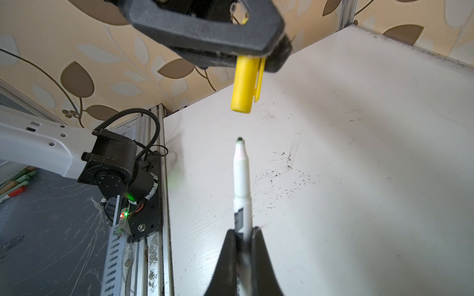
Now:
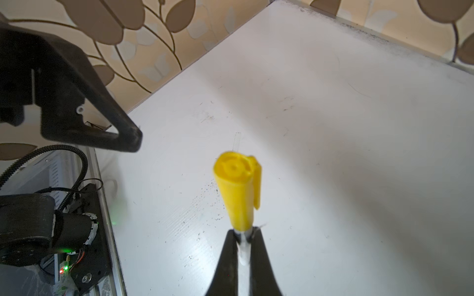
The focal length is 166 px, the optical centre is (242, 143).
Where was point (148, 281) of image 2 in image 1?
[193, 247]
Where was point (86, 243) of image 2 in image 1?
[146, 197]
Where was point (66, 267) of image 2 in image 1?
[126, 213]
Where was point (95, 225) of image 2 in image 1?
[156, 184]
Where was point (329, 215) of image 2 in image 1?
[402, 233]
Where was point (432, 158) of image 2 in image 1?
out of view
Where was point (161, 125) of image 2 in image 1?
[224, 116]
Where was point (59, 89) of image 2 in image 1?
moved
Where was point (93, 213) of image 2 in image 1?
[155, 174]
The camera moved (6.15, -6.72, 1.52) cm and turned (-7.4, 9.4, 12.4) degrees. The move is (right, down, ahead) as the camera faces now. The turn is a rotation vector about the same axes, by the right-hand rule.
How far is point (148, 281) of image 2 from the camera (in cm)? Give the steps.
Match in image 1: (193, 247)
Lens distortion: small, but non-square pixels can throw off triangulation
Depth ≈ 28.6 cm
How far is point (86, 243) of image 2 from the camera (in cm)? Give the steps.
Match in image 1: (146, 197)
Lens distortion: small, but non-square pixels can throw off triangulation
Depth ≈ 31.9 cm
